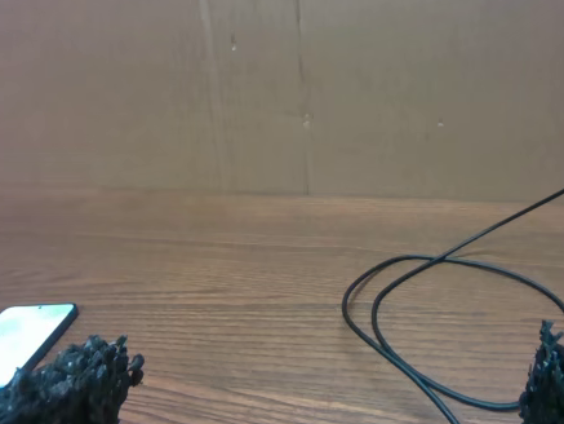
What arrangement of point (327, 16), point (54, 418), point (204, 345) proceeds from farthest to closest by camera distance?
1. point (327, 16)
2. point (204, 345)
3. point (54, 418)

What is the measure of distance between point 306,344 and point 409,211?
28.8 cm

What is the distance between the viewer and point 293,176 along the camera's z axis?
0.66 m

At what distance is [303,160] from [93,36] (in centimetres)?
37.4

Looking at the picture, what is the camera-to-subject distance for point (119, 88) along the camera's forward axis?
69.4 centimetres

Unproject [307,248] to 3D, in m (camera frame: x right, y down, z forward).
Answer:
(0.033, 0.045, 0.511)

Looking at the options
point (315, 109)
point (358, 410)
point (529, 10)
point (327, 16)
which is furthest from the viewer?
point (315, 109)

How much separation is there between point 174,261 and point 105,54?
1.219 ft

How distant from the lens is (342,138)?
0.61 metres

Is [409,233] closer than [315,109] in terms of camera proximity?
Yes

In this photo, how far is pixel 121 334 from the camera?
1.332ft

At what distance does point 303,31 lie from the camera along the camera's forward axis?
1.871ft

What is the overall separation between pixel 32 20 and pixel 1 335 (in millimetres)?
513

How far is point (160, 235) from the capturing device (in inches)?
22.98

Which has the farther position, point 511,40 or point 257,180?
point 257,180

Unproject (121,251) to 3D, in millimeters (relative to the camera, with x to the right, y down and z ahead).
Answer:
(-200, 50, 557)

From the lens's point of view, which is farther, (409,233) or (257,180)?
(257,180)

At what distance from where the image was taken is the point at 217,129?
2.198 feet

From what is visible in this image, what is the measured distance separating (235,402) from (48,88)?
644 millimetres

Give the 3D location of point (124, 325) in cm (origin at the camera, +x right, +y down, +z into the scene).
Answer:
(-14.9, 10.8, 42.0)

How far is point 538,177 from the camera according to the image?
1.786 feet

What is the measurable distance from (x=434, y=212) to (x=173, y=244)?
35.1cm

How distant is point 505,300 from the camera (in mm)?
379
